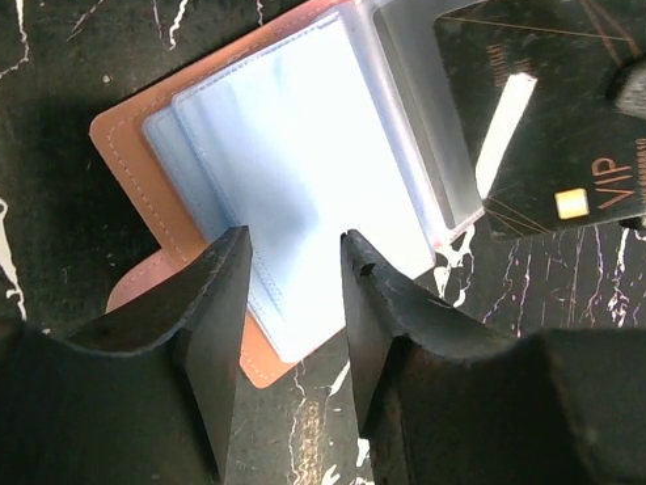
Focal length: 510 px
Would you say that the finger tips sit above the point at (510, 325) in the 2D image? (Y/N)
Y

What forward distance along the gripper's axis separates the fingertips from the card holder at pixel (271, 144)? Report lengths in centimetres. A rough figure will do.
about 2 centimetres

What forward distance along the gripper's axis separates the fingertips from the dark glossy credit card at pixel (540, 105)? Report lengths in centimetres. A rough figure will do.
about 3 centimetres

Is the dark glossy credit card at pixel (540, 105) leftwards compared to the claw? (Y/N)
N

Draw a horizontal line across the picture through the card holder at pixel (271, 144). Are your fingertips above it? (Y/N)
N

